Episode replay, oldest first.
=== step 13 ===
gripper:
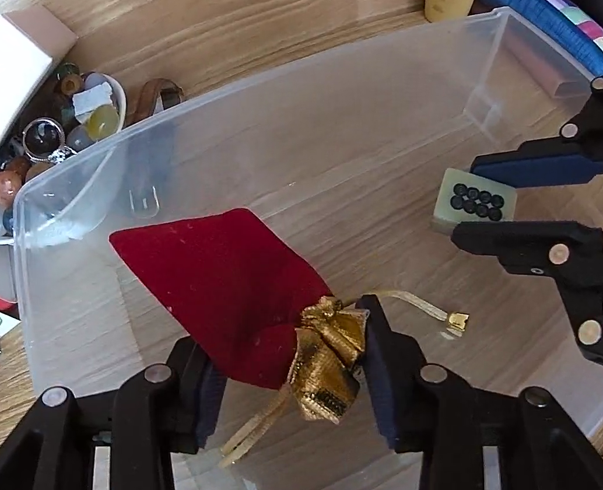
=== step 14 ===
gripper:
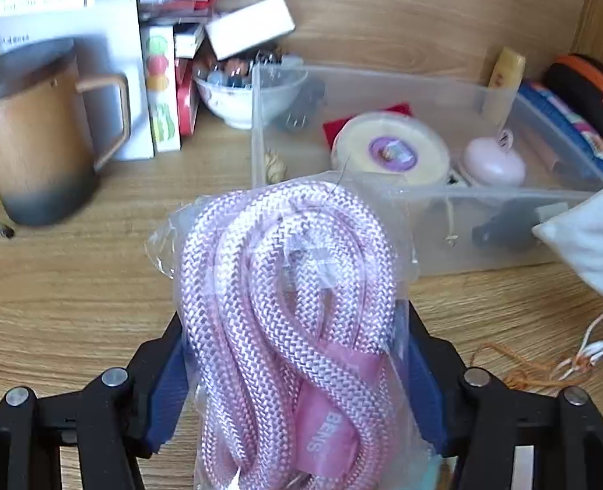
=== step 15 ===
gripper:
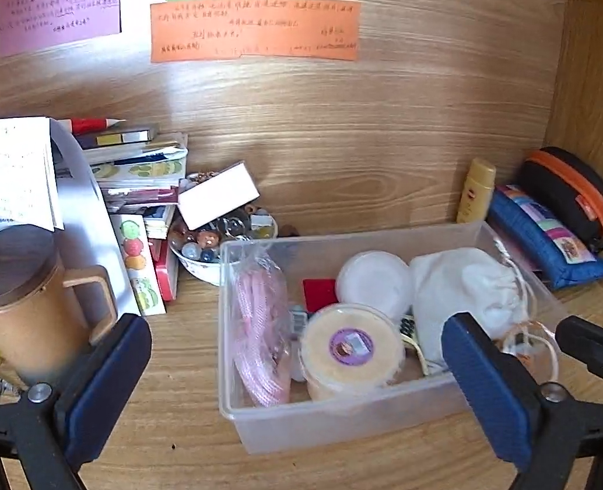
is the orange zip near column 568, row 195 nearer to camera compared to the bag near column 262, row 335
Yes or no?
No

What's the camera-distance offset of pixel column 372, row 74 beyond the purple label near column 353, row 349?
About 0.127 metres

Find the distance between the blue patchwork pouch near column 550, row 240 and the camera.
About 0.335 metres

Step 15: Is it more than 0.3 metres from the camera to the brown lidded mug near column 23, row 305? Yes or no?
No

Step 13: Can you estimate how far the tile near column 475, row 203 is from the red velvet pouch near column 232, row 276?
About 0.098 metres

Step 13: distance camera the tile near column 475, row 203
About 0.132 metres

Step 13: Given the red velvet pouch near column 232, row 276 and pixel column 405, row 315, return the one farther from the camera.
Pixel column 405, row 315

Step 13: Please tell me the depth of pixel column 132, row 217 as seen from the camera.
About 0.163 metres

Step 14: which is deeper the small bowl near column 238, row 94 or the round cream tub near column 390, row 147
The small bowl

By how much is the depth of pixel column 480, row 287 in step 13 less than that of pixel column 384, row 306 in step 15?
0.131 metres

